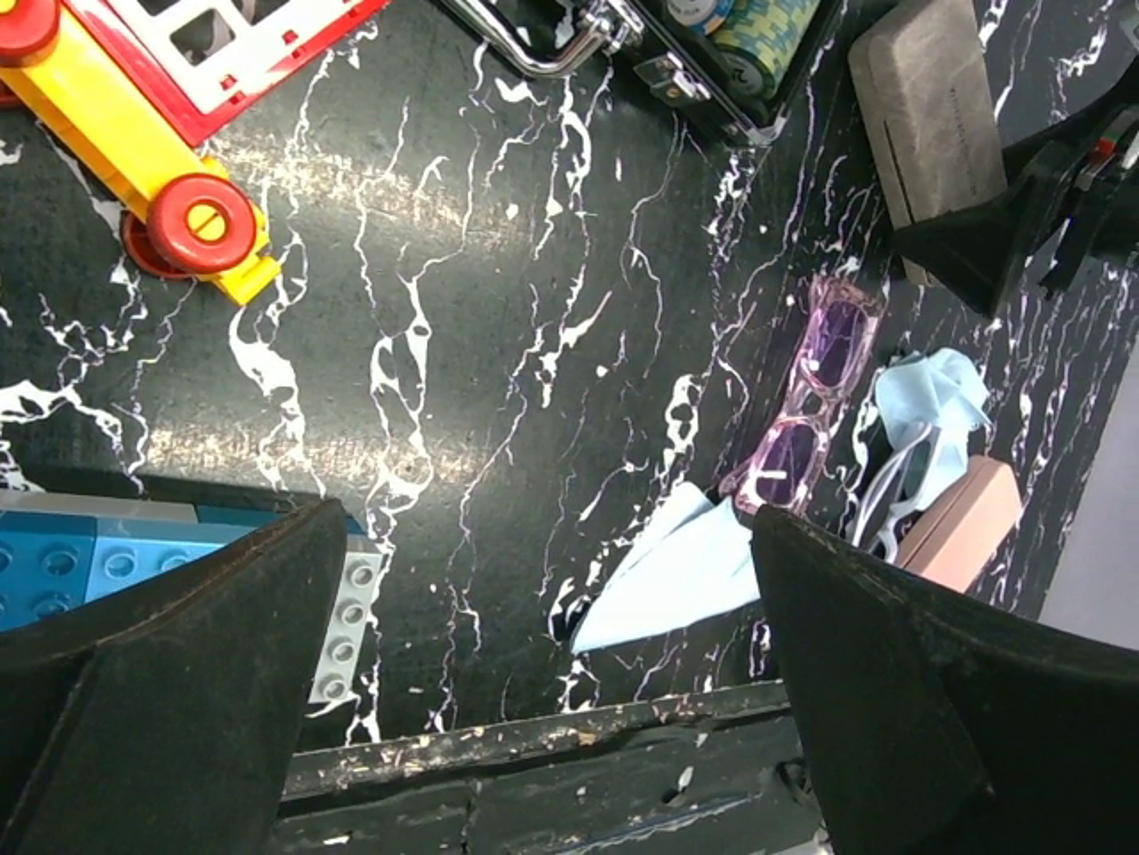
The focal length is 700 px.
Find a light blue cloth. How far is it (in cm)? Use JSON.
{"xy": [938, 390], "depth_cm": 49.4}
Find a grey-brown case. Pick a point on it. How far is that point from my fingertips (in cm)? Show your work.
Where the fingertips would meet: pixel (547, 518), depth ≈ 14.9 cm
Grey-brown case: pixel (919, 75), depth ≈ 36.8 cm
Ahead = object depth - fingertip depth = 36.8 - 14.9 = 21.9 cm
Right of the fingertips ≈ 19.6 cm
Down from the fingertips ≈ -20.9 cm
Straight-line distance = √(ahead² + right² + down²) = √(21.9² + 19.6² + (-20.9)²) = 36.1 cm
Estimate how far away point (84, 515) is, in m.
0.228
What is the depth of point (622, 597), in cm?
39.2
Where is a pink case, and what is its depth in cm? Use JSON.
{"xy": [954, 538], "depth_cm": 52.3}
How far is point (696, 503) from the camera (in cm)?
40.9
